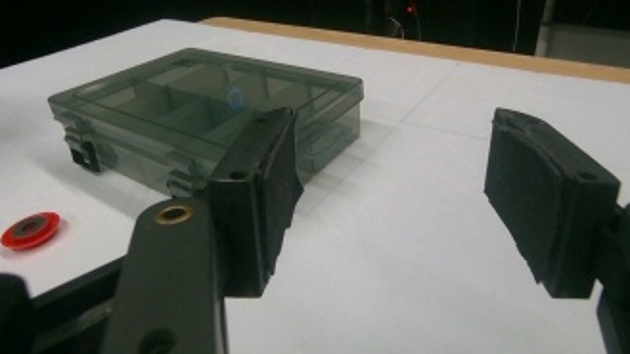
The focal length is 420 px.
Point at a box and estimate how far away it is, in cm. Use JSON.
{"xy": [152, 121], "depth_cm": 26.1}
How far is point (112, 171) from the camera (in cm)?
30.1
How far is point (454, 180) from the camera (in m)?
0.274
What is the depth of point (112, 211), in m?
0.262
